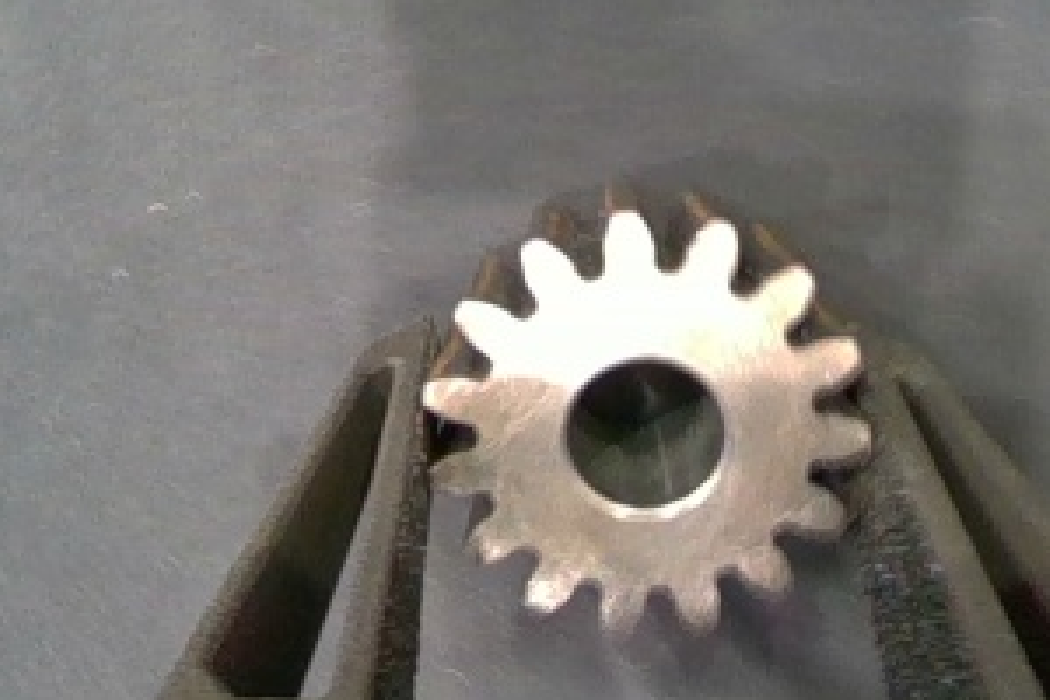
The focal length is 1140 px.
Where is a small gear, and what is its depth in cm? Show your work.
Pixel: (645, 348)
Opposite edges: (523, 547), (800, 270)
Span in the image = sqrt((800 - 523)^2 + (547 - 270)^2) = 392 px
Physical span: about 3.9 cm
Depth = focal length * physical span / span in the image = 1140 * 3.9 / 392 = 11.3 cm
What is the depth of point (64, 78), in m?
0.128
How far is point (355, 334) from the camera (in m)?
0.134
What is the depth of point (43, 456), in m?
0.142
